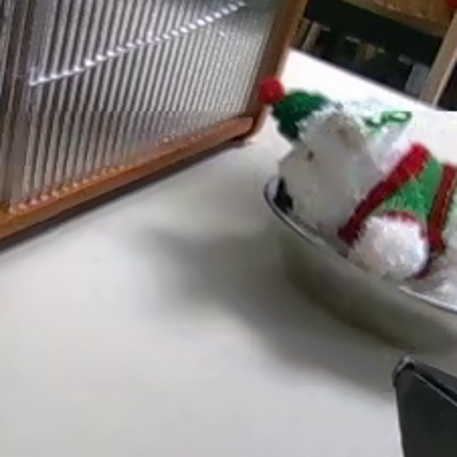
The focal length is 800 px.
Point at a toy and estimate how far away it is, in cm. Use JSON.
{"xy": [403, 213], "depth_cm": 35.1}
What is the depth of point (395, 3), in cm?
107.3
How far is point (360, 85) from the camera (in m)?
0.70
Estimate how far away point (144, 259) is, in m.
0.38
